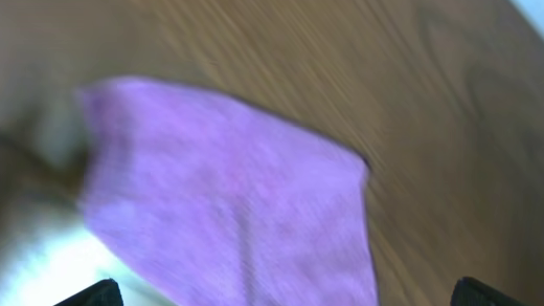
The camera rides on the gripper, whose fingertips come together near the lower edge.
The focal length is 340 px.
What's the straight-line gap from fingertip to the cloth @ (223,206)?
A. 11.0 inches
B. 17.9 inches
C. 4.1 inches
D. 6.7 inches
A
